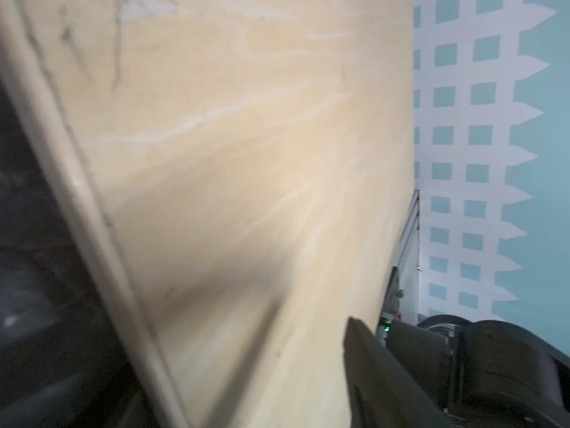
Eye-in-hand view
Operator: Tell me whether the board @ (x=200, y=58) is above or below the gripper axis in the wrist view, and how far. Roughly is fine.
Robot: Up by 8 centimeters.
Operator: How far must I push the gripper forward so the fingertips line up with the board? Roughly is fine.
Robot: 1 centimeter.
Operator: What direction, left or right, puts the gripper in line with the board?
Robot: Left.
